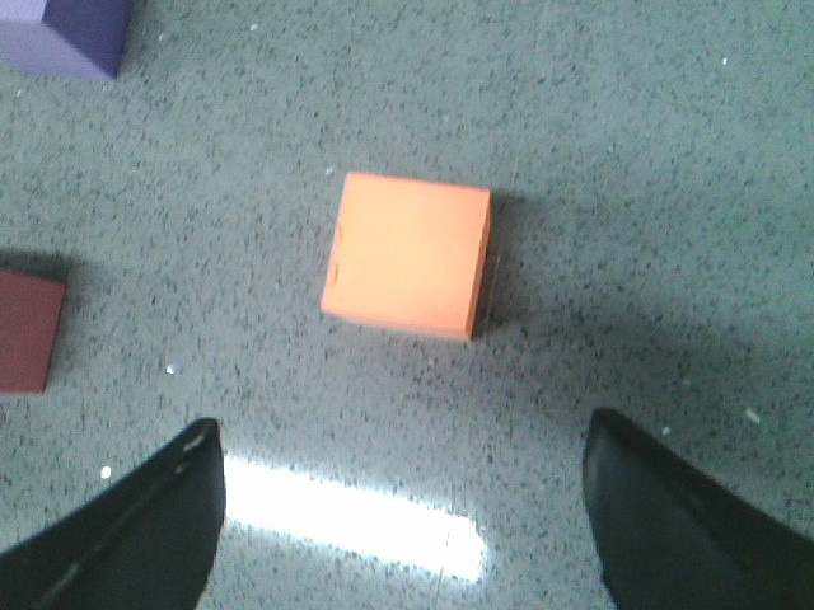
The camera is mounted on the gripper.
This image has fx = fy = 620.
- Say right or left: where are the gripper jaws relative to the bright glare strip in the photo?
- right
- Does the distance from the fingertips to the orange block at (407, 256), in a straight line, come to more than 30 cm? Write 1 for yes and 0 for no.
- 0
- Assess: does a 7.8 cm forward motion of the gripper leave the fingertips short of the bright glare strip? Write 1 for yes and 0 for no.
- 1
